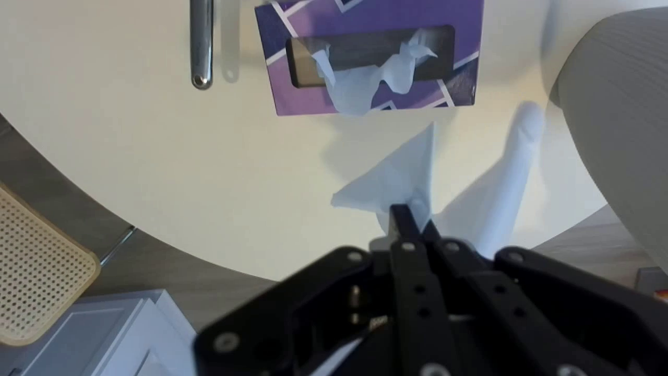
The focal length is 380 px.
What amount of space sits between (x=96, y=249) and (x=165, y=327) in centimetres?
56.3

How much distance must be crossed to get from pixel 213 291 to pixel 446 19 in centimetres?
205.9

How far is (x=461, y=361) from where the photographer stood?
8.1cm

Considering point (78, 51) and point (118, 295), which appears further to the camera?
point (118, 295)

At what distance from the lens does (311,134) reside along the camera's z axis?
1.981 ft

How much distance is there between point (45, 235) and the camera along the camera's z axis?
1.004 m

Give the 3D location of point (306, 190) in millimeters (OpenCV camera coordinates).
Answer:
(-54, 3, 668)

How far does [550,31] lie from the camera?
482mm

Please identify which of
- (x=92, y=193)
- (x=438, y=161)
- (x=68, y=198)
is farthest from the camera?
(x=68, y=198)

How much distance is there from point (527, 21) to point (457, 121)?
0.496ft

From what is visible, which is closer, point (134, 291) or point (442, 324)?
point (442, 324)

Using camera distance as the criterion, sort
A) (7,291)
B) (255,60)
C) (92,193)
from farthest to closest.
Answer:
1. (7,291)
2. (92,193)
3. (255,60)

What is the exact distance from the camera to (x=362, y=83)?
1.192ft

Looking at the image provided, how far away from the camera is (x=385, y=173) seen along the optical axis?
0.189 meters

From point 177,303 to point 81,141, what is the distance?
70.93 inches

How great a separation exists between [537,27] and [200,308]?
88.01 inches

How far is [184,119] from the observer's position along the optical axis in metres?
0.614

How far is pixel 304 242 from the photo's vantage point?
2.424 feet

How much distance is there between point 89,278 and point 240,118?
78.8 centimetres

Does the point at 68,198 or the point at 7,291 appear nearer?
the point at 7,291

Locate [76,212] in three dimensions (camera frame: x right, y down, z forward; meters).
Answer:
(-1.300, 0.117, 1.915)

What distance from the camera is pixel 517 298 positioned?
0.307 ft

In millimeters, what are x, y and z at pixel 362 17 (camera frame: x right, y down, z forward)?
(26, -172, 385)
